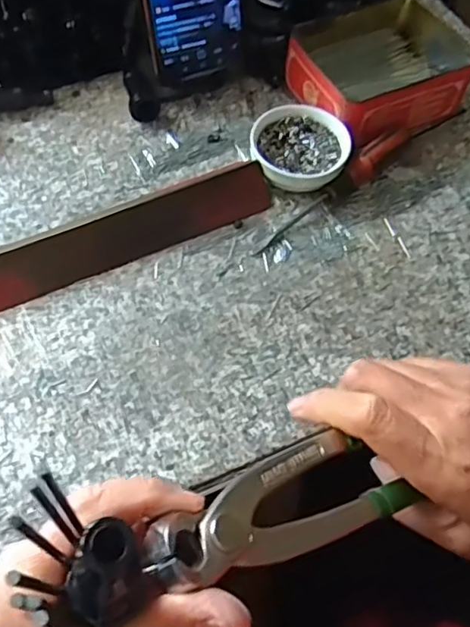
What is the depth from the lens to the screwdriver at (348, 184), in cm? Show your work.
Opposite edges: (260, 255), (384, 133)
Real size across the view ~ 12.8 cm
Size in pixels = sqrt((384 - 260)**2 + (255 - 133)**2) = 174 px
Focal length ~ 600 px
Distance from the camera = focal length * real size / size in pixels = 600 * 12.8 / 174 = 44.1 cm
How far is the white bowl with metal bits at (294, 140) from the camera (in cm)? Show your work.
Opposite edges: (250, 148), (352, 148)
Real size across the view ~ 7.7 cm
Size in pixels = 352 - 250 = 102 px
Distance from the camera = focal length * real size / size in pixels = 600 * 7.7 / 102 = 45.3 cm
